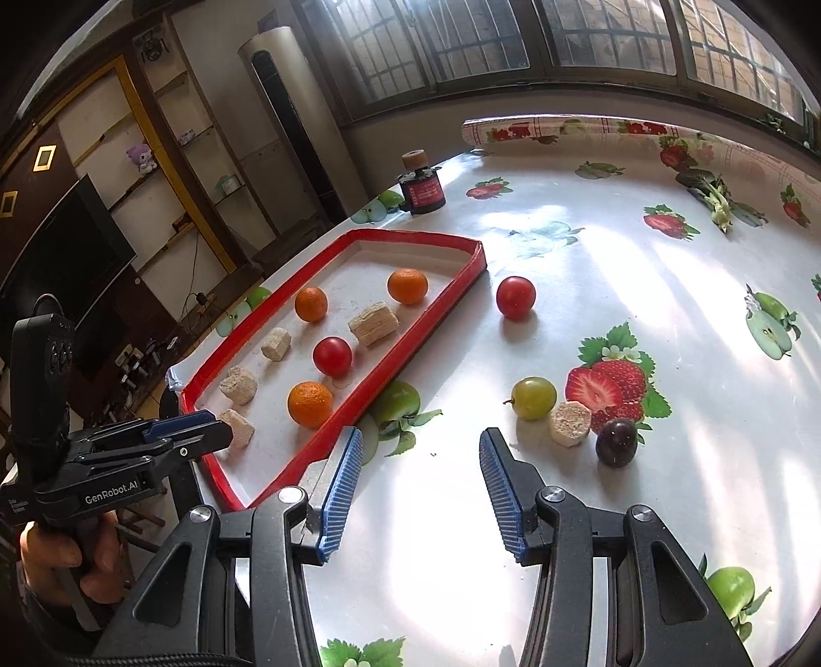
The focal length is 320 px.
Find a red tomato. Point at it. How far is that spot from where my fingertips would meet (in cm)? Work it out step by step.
Where the fingertips would meet: pixel (421, 440), depth ~ 12.9 cm
Red tomato: pixel (332, 355), depth ~ 24.3 cm
Forward = object depth - fingertip depth = 24.3 - 12.9 = 11.4 cm
Right of the fingertips ~ -6.9 cm
Down from the fingertips ~ -3.5 cm
Straight-line distance = sqrt(forward**2 + right**2 + down**2) = sqrt(11.4**2 + (-6.9)**2 + (-3.5)**2) = 13.8 cm
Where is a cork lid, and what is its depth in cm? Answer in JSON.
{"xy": [415, 159], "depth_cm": 37.7}
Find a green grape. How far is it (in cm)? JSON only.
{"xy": [534, 398], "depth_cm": 17.0}
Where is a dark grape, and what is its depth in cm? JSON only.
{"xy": [616, 443], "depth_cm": 13.7}
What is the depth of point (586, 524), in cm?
6.3
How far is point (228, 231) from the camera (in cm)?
166.1
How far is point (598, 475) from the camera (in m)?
0.147
